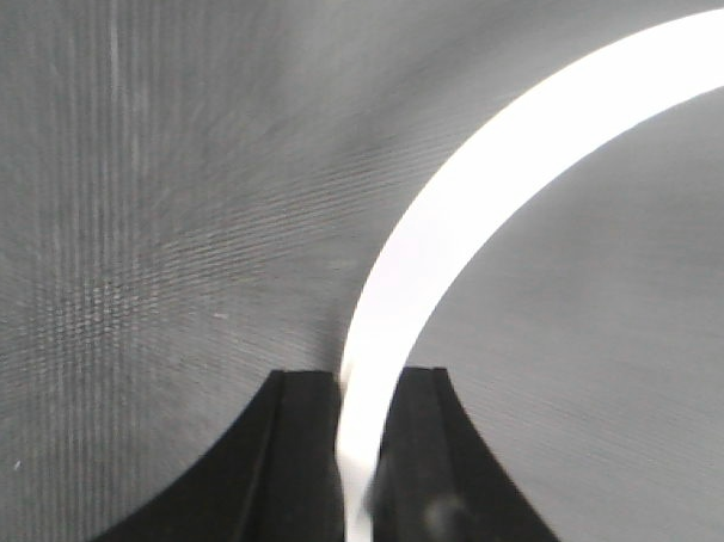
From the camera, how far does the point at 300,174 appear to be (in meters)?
0.146

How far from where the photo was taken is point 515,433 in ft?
0.545

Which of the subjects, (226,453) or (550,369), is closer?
(226,453)

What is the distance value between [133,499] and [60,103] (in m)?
0.109

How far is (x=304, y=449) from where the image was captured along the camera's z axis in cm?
9.0

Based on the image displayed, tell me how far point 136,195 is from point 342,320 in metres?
0.062

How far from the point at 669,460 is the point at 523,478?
0.131 ft

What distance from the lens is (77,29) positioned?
0.444ft

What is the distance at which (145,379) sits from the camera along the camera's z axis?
0.525 ft

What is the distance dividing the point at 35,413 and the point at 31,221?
5.4 centimetres

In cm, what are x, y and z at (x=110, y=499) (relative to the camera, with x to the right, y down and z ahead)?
(-7.1, 6.4, 16.8)

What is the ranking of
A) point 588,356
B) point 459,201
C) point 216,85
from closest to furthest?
point 459,201, point 216,85, point 588,356

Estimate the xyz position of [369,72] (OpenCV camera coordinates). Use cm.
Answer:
(0.2, -4.8, 14.0)

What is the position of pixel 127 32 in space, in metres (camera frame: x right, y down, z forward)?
(-0.055, -0.056, 0.136)

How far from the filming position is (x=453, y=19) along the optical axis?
136mm

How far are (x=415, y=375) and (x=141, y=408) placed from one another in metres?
0.092

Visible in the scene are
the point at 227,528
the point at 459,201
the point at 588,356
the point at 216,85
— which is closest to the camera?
the point at 227,528

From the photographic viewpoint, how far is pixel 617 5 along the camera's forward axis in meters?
0.136

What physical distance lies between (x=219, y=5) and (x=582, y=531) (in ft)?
0.560

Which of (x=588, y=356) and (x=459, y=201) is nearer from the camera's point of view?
(x=459, y=201)

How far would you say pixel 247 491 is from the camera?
7.7 cm

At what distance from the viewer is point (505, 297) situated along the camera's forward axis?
15.6cm
